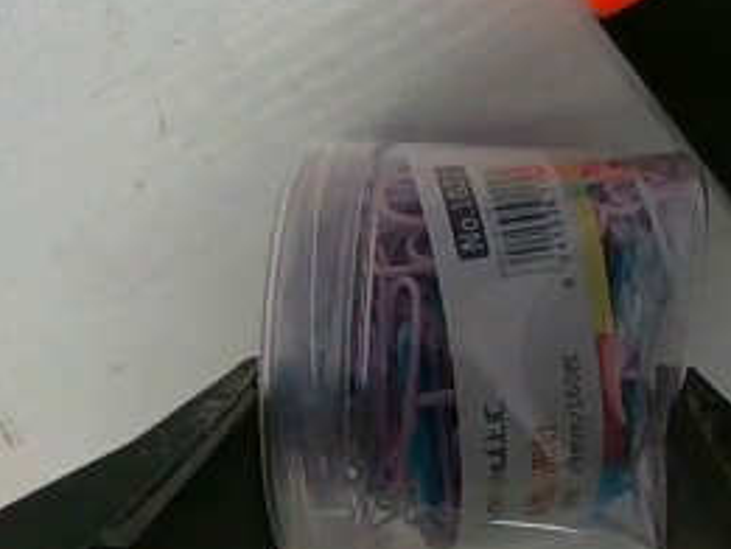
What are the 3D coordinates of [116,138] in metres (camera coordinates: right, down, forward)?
(-0.041, -0.023, 0.190)

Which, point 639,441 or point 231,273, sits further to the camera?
point 231,273

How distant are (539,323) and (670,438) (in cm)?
2.1

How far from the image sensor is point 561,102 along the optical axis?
18.0cm

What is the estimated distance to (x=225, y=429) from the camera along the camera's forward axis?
0.390 feet

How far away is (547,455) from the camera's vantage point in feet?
0.423

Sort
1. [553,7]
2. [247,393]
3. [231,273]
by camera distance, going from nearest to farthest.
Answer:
1. [247,393]
2. [553,7]
3. [231,273]

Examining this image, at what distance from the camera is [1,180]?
0.195 metres

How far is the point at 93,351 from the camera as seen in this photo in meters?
0.208

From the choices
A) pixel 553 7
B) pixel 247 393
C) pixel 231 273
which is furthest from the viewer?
pixel 231 273

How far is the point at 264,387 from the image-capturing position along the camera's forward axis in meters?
0.131

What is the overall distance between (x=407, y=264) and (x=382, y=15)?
0.063m

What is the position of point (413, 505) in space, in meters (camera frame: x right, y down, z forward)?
(0.006, 0.027, 0.131)

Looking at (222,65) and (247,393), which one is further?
(222,65)

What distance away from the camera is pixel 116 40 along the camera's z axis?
7.21 inches

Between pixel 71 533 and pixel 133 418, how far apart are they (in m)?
0.124

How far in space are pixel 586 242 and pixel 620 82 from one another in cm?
5.7

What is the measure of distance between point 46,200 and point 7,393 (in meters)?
0.040

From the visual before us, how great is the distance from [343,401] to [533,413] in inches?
0.87

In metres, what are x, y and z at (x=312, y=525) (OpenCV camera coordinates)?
(-0.006, 0.030, 0.134)

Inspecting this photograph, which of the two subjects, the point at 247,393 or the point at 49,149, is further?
the point at 49,149

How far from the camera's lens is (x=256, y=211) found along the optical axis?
0.194 meters

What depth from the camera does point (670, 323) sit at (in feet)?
0.442
